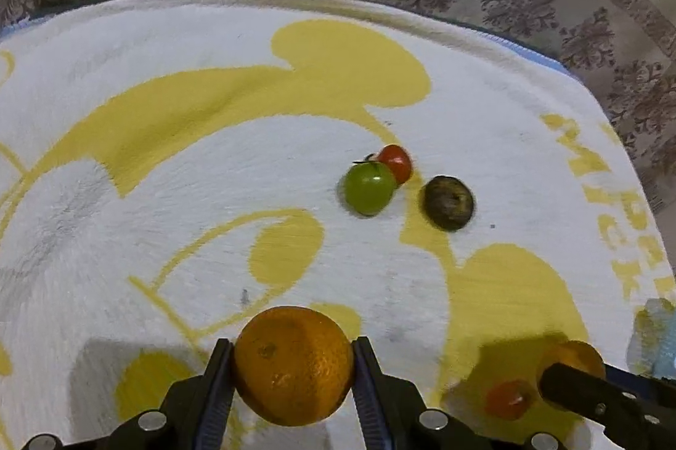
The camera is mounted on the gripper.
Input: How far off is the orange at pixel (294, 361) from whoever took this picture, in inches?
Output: Roughly 4.1 in.
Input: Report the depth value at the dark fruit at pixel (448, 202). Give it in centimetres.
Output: Roughly 24.2 cm.
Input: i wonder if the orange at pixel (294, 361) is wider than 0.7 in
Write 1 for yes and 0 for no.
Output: 1
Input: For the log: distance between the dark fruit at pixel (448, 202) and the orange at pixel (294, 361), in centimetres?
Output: Roughly 18.5 cm.
